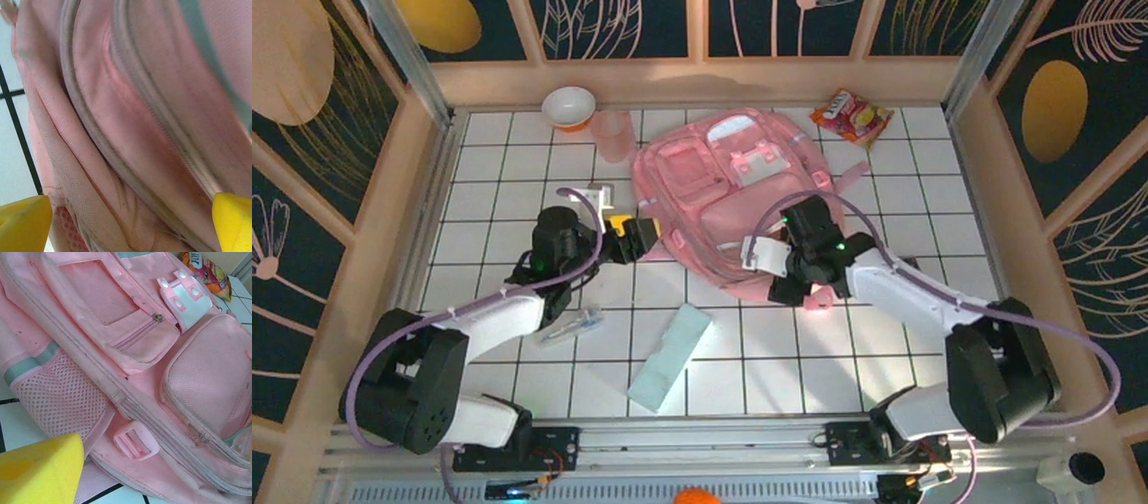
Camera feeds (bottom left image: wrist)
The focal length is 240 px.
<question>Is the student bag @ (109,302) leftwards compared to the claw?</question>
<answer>Yes.</answer>
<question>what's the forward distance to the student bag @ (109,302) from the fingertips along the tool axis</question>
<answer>Still 19.8 centimetres.</answer>
